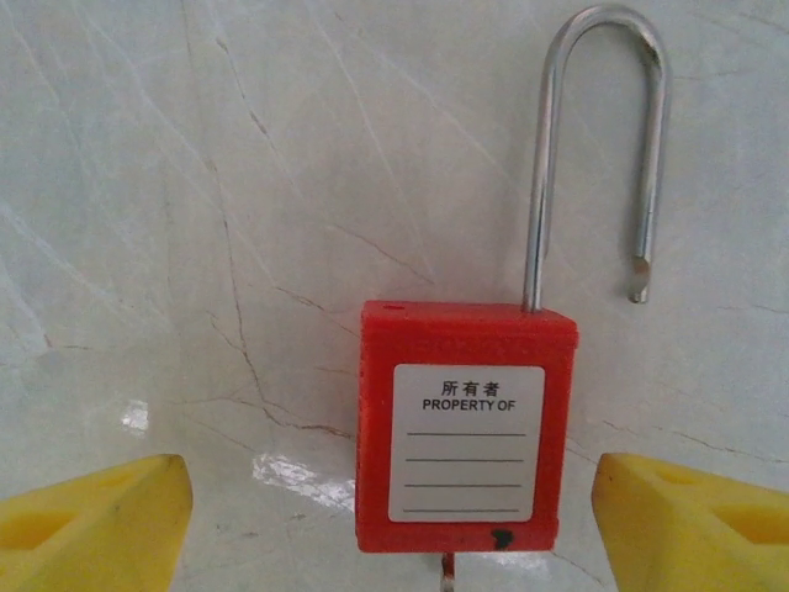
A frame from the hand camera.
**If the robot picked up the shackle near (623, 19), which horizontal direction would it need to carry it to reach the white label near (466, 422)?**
Left.

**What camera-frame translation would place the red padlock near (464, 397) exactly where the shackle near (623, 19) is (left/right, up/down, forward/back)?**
3.3 cm to the right, 7.3 cm up, 0.9 cm forward.

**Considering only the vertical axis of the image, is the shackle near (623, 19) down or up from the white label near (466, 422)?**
Up.

